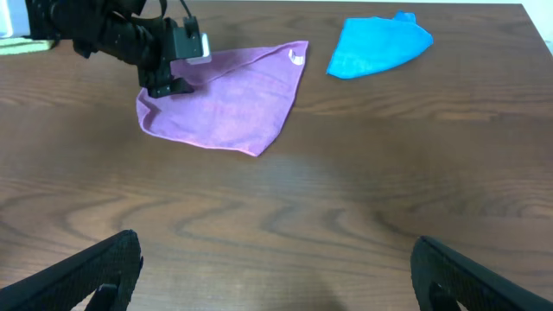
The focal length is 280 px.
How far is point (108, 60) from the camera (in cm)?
61.1
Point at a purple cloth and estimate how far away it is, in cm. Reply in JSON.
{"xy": [227, 117], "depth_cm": 52.0}
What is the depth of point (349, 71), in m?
0.557
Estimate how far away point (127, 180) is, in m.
0.471
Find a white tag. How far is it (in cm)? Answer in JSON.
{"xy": [296, 59], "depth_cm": 58.1}
